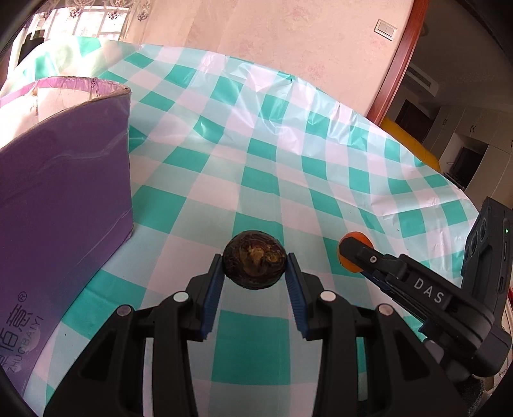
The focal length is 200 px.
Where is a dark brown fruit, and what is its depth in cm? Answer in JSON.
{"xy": [253, 257], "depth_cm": 11.0}
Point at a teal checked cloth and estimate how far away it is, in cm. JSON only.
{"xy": [236, 145], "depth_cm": 35.7}
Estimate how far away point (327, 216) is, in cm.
28.2
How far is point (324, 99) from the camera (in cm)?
38.8
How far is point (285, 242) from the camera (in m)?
0.209
